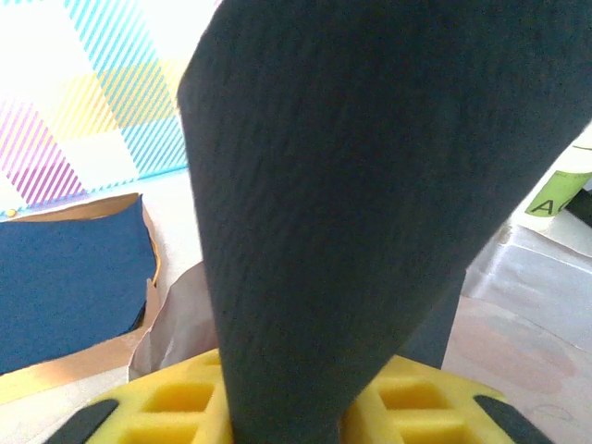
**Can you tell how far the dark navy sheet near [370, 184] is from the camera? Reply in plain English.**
In this image, the depth of the dark navy sheet near [370, 184] is roughly 44 millimeters.

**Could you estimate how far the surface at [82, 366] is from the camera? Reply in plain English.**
The estimated depth of the surface at [82, 366] from the camera is 350 millimeters.

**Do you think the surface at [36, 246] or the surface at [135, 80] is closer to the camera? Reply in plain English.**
Between the surface at [135, 80] and the surface at [36, 246], the nearer to the camera turns out to be the surface at [36, 246].

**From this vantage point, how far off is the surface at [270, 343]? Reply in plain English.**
The surface at [270, 343] lies at roughly 53 millimeters from the camera.

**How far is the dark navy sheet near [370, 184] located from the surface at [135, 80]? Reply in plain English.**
Between the dark navy sheet near [370, 184] and the surface at [135, 80], the distance is 557 millimeters.

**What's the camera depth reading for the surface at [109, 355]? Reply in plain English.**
The z-distance from the camera to the surface at [109, 355] is 351 millimeters.

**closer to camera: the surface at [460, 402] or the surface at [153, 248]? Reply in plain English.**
For the surface at [460, 402] versus the surface at [153, 248], closer to the camera is the surface at [460, 402].

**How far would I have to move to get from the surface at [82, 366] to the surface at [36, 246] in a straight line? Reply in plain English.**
The direct distance between the surface at [82, 366] and the surface at [36, 246] works out to 181 millimeters.

